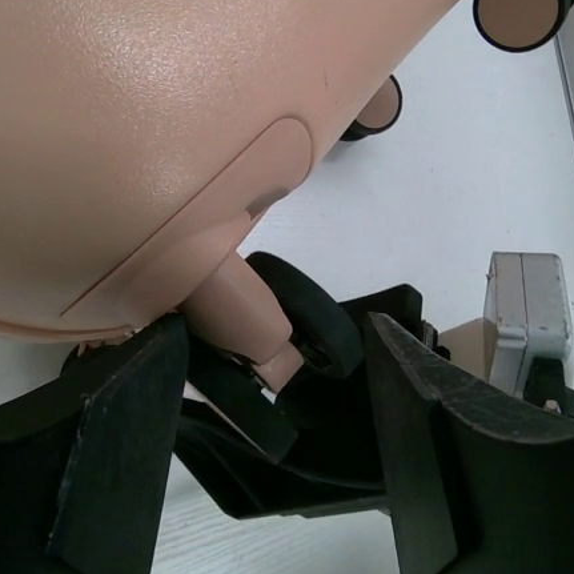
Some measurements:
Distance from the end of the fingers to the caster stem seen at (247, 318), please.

Around 0.8 centimetres, I'd say.

